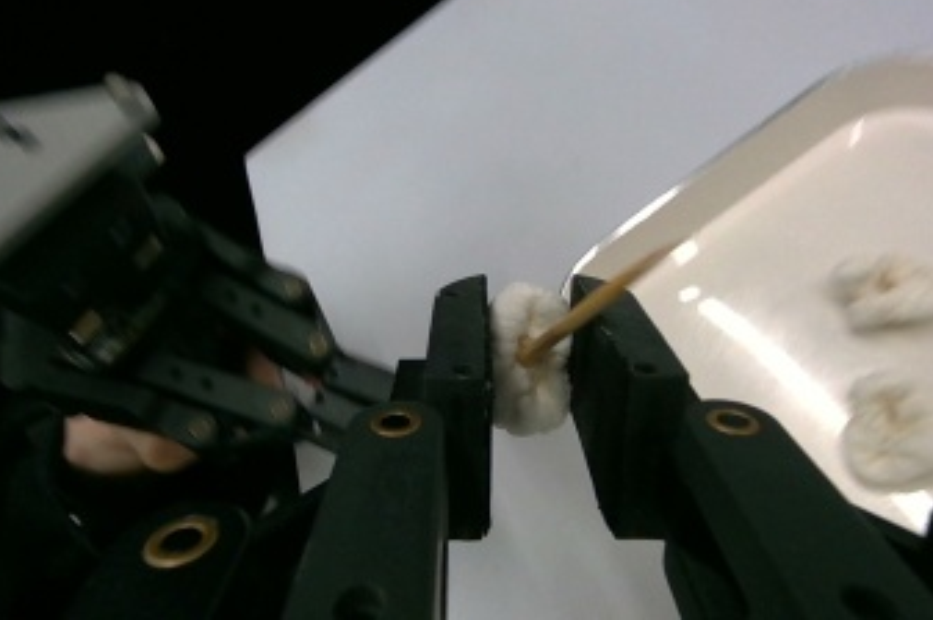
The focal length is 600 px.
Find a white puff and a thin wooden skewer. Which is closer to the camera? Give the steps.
White puff: pixel (892, 441), depth ~ 14.8 cm
Thin wooden skewer: pixel (532, 350), depth ~ 9.5 cm
Compare the depths: 9.5 < 14.8
Closer: thin wooden skewer
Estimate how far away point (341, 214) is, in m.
0.363
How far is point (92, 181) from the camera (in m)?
0.148
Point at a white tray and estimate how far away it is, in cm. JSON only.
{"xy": [909, 161], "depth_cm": 18.9}
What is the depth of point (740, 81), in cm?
25.2
